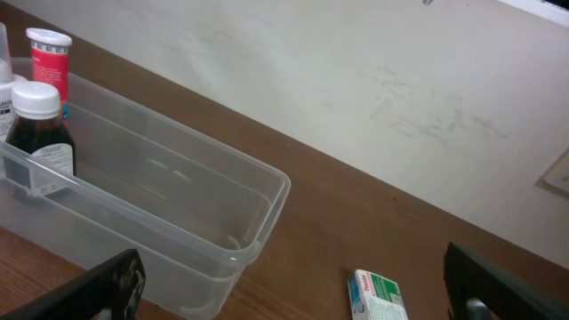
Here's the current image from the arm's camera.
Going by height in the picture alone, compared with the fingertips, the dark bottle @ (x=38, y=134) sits higher.
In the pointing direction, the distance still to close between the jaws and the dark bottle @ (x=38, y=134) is 16 cm.
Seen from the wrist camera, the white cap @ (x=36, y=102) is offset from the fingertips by 21 cm left.
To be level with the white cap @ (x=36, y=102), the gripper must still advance 17 cm.
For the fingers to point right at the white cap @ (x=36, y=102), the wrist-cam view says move up.
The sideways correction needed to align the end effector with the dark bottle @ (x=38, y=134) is 21 cm left.
